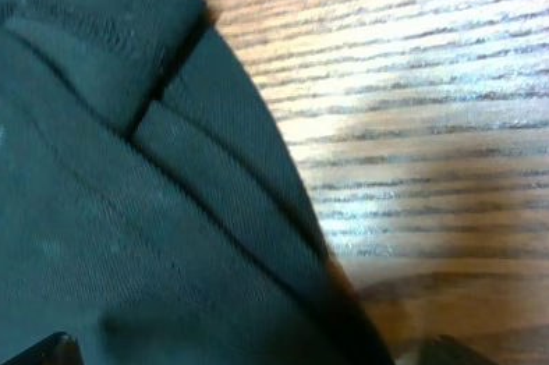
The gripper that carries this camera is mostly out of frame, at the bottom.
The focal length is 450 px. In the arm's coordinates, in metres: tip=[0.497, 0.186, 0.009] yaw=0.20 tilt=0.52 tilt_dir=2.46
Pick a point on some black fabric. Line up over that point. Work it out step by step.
Black fabric: pixel (56, 190)
Where the gripper would land: (262, 344)
Gap right in the image ≈ -0.056 m
Gap up in the image ≈ 0.035 m
Image right, in the arm's axes = (cos(yaw), sin(yaw)) = (cos(0.20), sin(0.20)) = (0.980, 0.199)
Image up, in the arm's axes = (-sin(yaw), cos(yaw)) = (-0.199, 0.980)
Move = gap right × image right + gap up × image up = -0.056 × (0.980, 0.199) + 0.035 × (-0.199, 0.980) = (-0.062, 0.023) m
New position = tip + move = (0.497, 0.186) + (-0.062, 0.023) = (0.435, 0.209) m
Distance to move = √((-0.062)² + 0.023²) = 0.066 m
Lined up already (within 0.02 m)? 0.066 ≥ 0.02, so no
